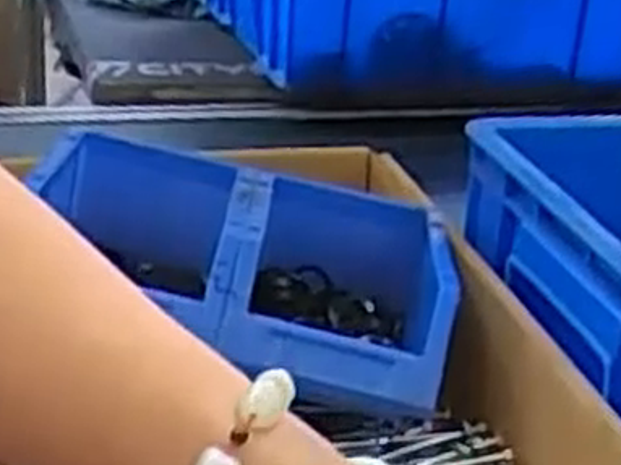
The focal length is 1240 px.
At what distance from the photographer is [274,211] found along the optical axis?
2.267 feet

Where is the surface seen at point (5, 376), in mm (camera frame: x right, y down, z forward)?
(-70, 33, 280)

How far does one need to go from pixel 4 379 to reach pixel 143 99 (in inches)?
37.19

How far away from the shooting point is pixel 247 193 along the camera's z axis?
2.145 ft

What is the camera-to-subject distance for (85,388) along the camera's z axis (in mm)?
279

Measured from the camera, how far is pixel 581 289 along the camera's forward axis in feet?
1.916

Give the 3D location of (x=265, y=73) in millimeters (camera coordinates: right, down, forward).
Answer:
(-46, -157, 1247)

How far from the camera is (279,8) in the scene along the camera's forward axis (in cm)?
128.6

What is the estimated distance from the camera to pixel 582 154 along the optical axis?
76.6 cm

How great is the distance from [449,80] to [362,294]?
597 millimetres

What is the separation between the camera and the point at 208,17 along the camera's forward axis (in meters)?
1.430

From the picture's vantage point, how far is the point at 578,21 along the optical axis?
4.126 feet

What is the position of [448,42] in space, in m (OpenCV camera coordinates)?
(0.136, -0.187, 1.248)

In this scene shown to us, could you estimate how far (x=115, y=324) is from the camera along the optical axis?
0.284m
